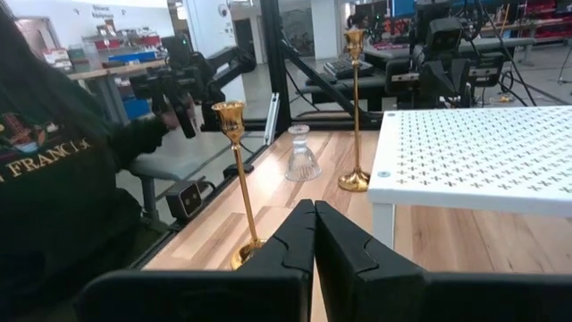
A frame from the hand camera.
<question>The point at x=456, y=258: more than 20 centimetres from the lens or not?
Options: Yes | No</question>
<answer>Yes</answer>
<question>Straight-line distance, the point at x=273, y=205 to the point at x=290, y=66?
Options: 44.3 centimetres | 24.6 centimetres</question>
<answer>44.3 centimetres</answer>
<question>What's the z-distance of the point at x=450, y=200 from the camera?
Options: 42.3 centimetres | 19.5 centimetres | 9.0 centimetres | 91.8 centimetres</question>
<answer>19.5 centimetres</answer>
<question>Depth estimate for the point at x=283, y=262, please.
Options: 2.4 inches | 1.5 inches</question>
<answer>2.4 inches</answer>
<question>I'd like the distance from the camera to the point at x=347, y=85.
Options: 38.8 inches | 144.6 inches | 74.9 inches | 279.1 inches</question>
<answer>38.8 inches</answer>
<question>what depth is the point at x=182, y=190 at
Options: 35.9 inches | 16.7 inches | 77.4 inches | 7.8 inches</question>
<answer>16.7 inches</answer>
